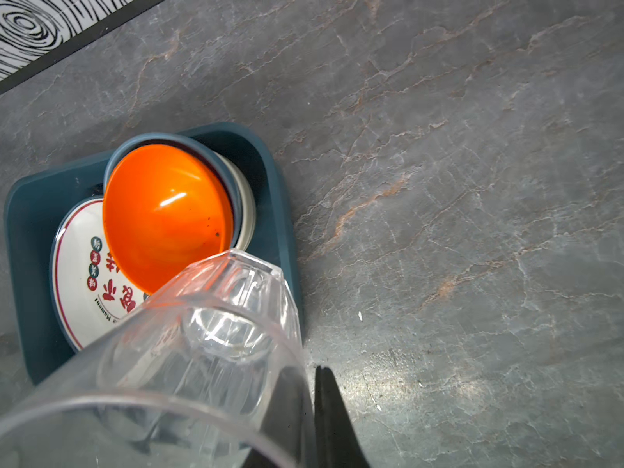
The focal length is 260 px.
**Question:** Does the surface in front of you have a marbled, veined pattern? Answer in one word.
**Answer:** Yes

**Question:** Is the blue bowl at column 152, row 139 located more distant from the camera compared to the spot at pixel column 282, row 125? (Y/N)
**Answer:** N

**Question:** How much distance lies between the spot at pixel column 509, row 319 and the blue bowl at column 152, row 139, point to point?
**Answer:** around 33.1 cm

**Question:** Checking: how far is the spot at pixel column 509, row 319 from my camera right now?
**Answer:** around 24.0 cm

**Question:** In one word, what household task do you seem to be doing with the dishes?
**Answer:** Tidying

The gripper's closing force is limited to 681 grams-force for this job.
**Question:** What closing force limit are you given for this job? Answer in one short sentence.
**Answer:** The closing force limit is 681 grams-force.

**Question:** Looking at this photo, what's the depth of the spot at pixel column 325, row 132?
**Answer:** around 27.1 cm

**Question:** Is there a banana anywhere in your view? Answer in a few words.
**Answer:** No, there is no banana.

